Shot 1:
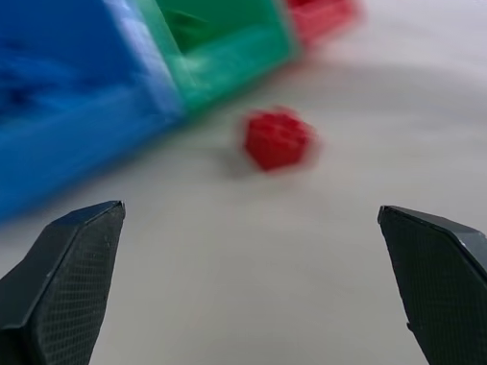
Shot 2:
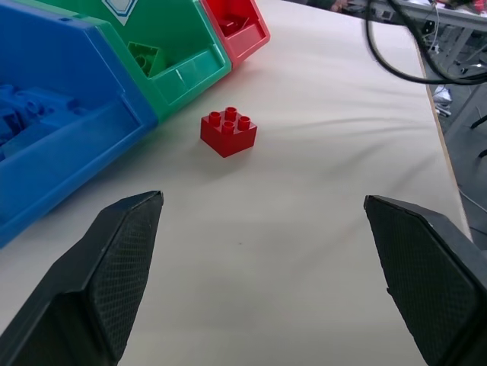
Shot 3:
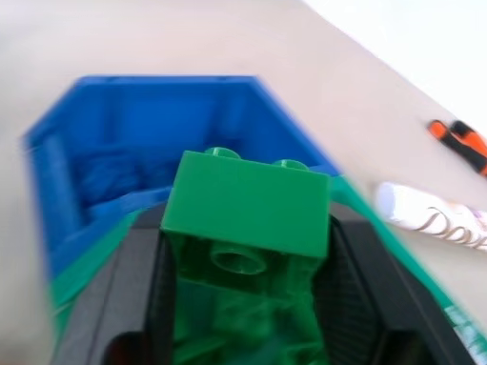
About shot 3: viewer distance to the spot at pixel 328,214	7.6cm
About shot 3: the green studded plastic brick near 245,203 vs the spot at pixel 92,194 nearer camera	The green studded plastic brick near 245,203
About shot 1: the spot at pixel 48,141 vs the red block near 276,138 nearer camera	The spot at pixel 48,141
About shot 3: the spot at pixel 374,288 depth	6.3cm
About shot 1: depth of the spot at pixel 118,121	16.5cm
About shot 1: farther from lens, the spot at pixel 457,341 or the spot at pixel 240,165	The spot at pixel 240,165
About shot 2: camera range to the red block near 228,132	21.2cm
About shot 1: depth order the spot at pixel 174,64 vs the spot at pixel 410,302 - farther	The spot at pixel 174,64
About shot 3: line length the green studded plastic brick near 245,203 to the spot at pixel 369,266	2.6cm
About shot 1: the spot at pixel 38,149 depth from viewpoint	13.9cm
